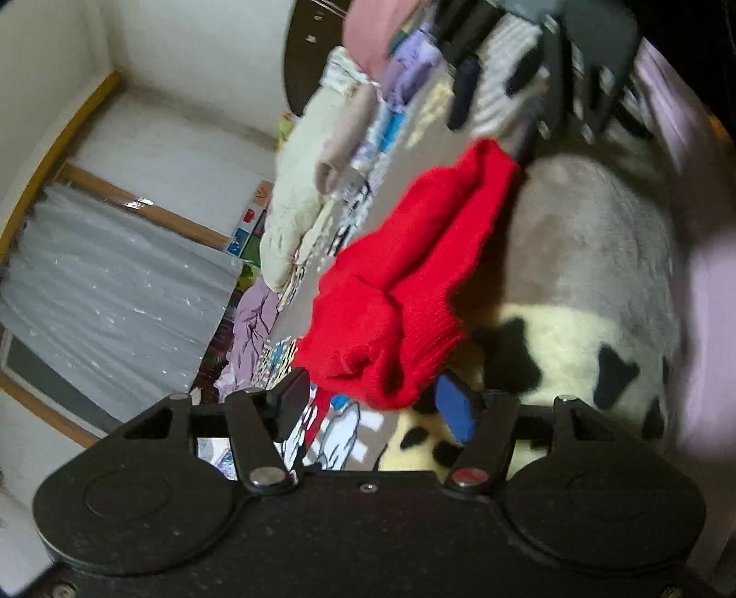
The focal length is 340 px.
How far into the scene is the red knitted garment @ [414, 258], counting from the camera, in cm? Approximately 20.0 cm.
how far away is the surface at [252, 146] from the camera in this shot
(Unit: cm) 203.1 cm from the camera.
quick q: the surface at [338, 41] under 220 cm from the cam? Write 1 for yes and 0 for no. 1
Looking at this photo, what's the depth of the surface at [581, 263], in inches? Roughly 5.1 in.
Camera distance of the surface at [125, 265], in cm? It's roughly 157.1 cm from the lens.
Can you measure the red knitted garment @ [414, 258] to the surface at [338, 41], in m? About 1.366 m.
